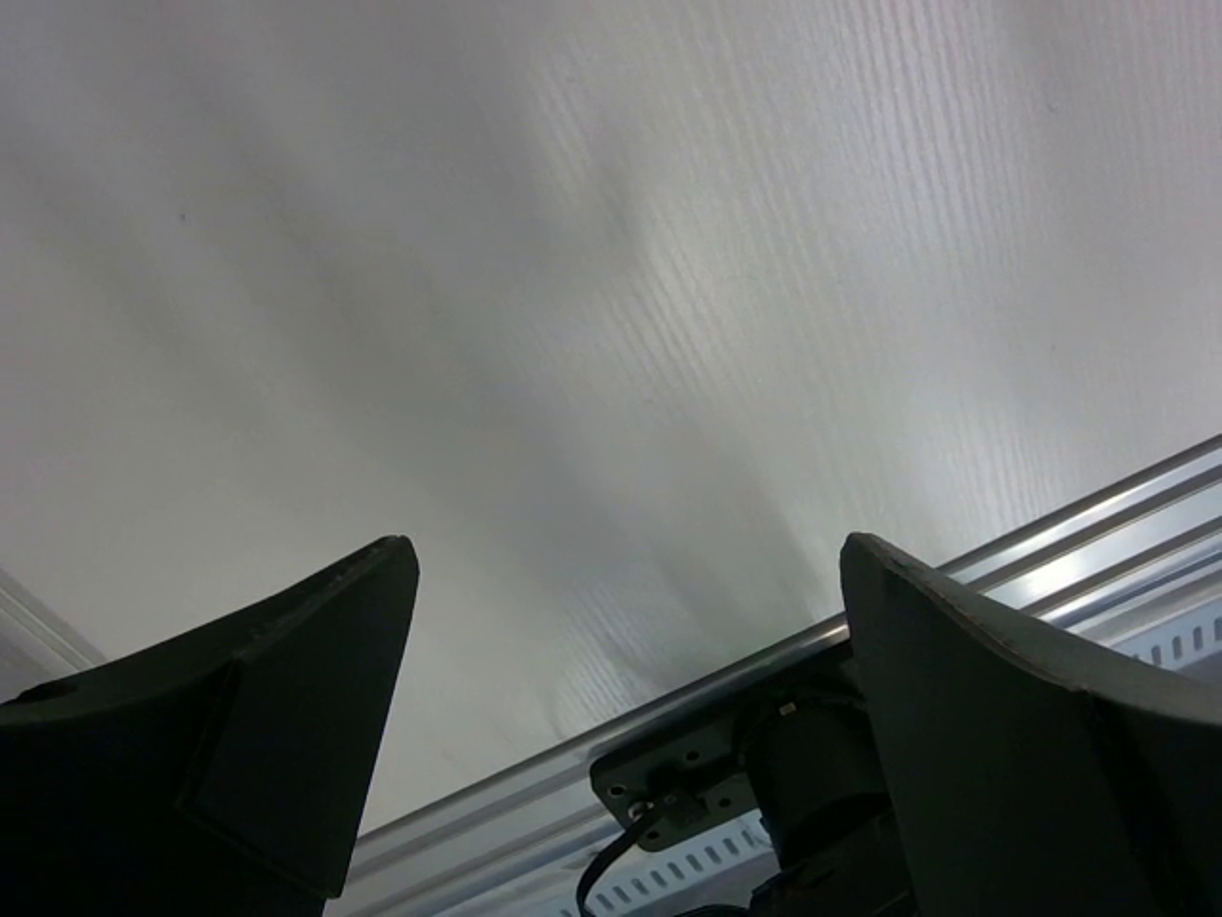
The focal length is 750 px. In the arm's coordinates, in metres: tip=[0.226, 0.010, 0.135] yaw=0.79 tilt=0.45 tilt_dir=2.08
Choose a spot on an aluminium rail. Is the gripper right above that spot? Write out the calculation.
Aluminium rail: pixel (1070, 545)
Spot straight below the gripper: (582, 363)
Offset right in the picture: about 0.220 m
Offset up in the picture: about -0.101 m
Picture right, in the arm's axes = (cos(yaw), sin(yaw)) = (cos(0.79), sin(0.79)) = (0.704, 0.710)
Picture up, in the arm's axes = (-sin(yaw), cos(yaw)) = (-0.710, 0.704)
Move = offset right * picture right + offset up * picture up = 0.220 * (0.704, 0.710) + (-0.101) * (-0.710, 0.704) = (0.227, 0.085) m
Target = tip + move = (0.226, 0.010) + (0.227, 0.085) = (0.453, 0.095) m
Length of the move = sqrt(0.227^2 + 0.085^2) = 0.242 m
Lined up (within 0.02 m)? 0.242 >= 0.02, so no
